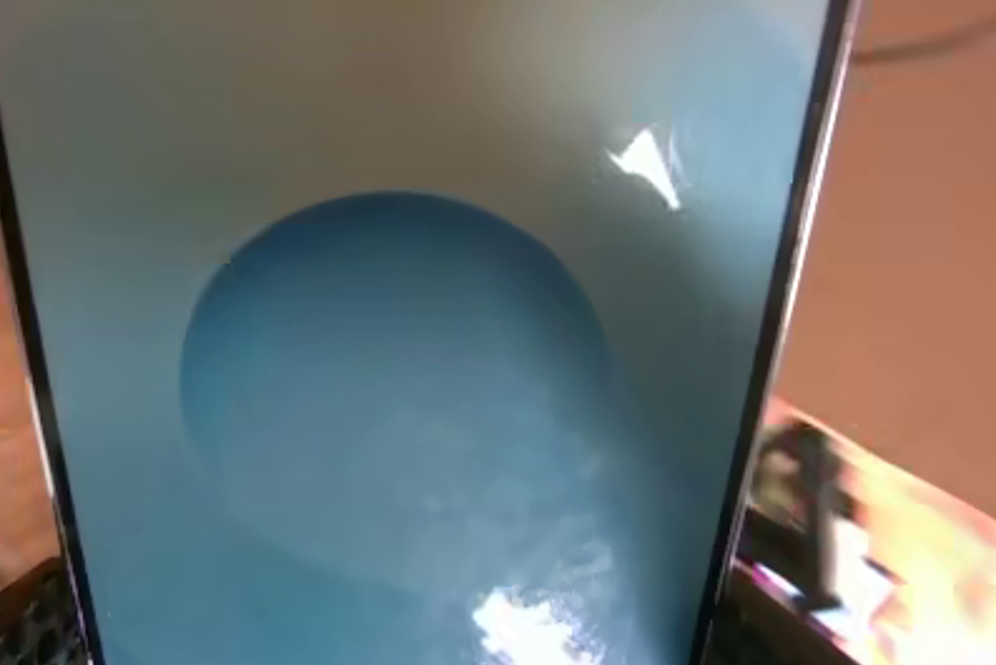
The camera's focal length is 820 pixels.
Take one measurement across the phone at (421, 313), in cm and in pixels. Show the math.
Actual span ≈ 6.9 cm
Opposite edges: (18, 313), (784, 313)
Span in pixels = 784 - 18 = 766 px
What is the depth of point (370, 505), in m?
0.082
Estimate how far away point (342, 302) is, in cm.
7.4
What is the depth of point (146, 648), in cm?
8.8
